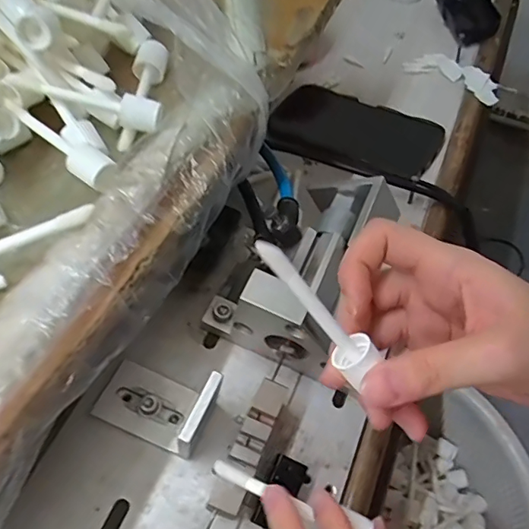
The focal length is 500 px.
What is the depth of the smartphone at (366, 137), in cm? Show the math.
Edges: (274, 110), (437, 156)
Physical size parallel to the image plane ~ 16.9 cm
Apparent size = sqrt((437 - 274)**2 + (156 - 110)**2) = 169 px
Depth = focal length * physical size / apparent size = 500 * 16.9 / 169 = 50.0 cm
